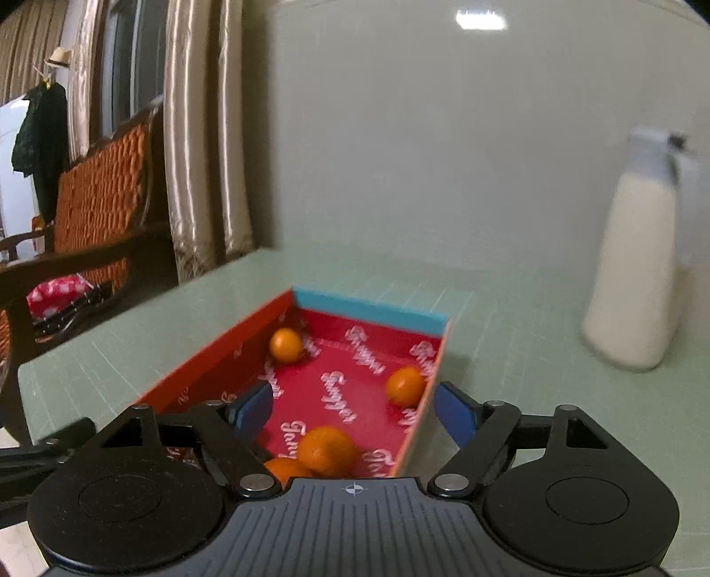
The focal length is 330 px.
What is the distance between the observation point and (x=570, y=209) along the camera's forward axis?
37.5 centimetres

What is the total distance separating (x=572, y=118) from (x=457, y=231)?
0.830 ft

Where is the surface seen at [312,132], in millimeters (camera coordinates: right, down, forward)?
(-77, -314, 545)

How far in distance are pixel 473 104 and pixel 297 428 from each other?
462mm

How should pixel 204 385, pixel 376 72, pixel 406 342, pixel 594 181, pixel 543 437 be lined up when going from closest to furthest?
pixel 543 437 < pixel 204 385 < pixel 406 342 < pixel 594 181 < pixel 376 72

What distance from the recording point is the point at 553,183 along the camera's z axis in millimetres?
375

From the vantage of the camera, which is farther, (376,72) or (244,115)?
(244,115)

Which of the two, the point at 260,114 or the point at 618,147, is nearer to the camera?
the point at 618,147

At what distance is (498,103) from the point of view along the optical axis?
371 millimetres

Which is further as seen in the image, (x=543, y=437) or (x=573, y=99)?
(x=573, y=99)

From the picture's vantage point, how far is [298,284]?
1.580 ft

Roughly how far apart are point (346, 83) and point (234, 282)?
381 millimetres

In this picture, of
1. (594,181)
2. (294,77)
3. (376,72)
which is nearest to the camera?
(594,181)

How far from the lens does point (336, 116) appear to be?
20.06 inches

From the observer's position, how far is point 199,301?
432mm

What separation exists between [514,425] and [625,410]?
0.27m

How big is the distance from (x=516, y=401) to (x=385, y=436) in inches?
4.80

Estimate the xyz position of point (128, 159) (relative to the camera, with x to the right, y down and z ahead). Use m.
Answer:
(-0.600, -0.387, 0.667)

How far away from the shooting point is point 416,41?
386mm

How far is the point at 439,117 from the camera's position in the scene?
0.42 metres

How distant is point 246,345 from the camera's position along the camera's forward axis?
275mm

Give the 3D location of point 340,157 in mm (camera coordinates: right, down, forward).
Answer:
(-24, -256, 538)

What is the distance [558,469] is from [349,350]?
27.5cm
